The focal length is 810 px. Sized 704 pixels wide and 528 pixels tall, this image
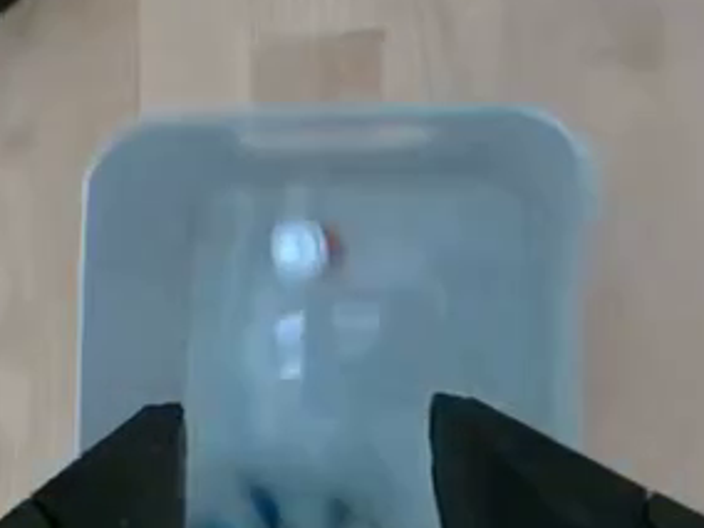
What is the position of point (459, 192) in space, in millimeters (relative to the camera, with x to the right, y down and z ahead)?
(36, -25, 287)

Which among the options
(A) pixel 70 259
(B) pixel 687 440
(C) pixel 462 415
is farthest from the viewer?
(A) pixel 70 259

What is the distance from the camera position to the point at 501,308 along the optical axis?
285 millimetres

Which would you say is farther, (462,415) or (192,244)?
(192,244)

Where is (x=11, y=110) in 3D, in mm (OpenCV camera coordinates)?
(-140, -64, 314)

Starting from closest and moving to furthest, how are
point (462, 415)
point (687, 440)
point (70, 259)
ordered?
point (462, 415)
point (687, 440)
point (70, 259)

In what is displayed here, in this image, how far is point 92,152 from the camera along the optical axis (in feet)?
1.01

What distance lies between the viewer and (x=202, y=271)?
0.977 ft

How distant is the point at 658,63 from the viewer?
286mm

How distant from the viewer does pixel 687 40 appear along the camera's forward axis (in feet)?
0.94

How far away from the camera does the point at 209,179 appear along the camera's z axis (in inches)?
11.17

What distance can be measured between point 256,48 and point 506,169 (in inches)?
4.20

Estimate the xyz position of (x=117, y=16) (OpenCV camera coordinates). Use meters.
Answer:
(-0.093, -0.099, 0.311)

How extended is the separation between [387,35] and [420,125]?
3.43 inches

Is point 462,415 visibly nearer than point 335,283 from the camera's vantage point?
Yes

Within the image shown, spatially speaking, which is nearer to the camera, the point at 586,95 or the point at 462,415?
the point at 462,415

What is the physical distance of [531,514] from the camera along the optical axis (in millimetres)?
80

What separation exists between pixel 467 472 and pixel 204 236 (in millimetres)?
218

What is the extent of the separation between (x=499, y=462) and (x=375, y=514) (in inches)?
8.30

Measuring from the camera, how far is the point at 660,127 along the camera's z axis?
0.934 ft

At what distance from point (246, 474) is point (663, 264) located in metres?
0.16

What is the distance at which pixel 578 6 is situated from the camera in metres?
0.29
